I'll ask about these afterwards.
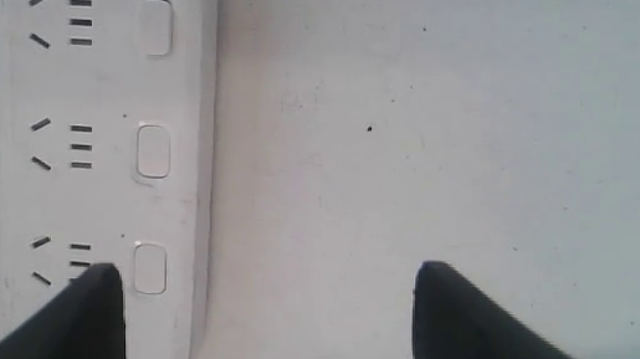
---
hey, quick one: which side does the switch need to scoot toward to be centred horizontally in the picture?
right

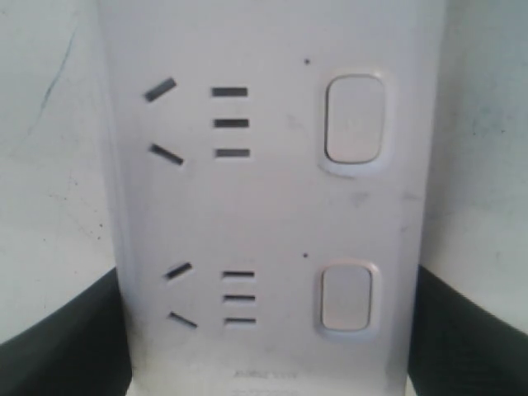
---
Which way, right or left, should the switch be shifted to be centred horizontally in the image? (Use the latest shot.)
left

